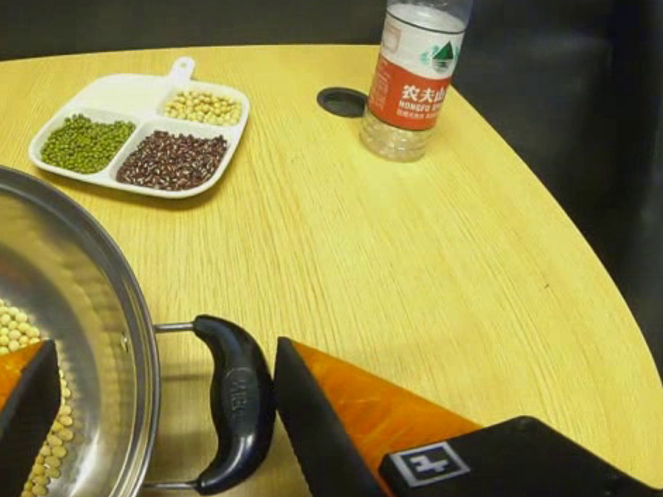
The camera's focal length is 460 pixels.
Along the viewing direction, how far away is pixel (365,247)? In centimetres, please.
approximately 30.7 cm
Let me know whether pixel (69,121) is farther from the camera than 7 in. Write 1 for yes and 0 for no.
1
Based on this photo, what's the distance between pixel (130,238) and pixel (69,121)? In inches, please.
approximately 5.8 in
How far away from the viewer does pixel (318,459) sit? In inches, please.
approximately 4.4 in
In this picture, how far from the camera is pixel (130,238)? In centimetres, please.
approximately 27.0 cm
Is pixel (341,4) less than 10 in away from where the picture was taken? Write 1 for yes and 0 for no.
0
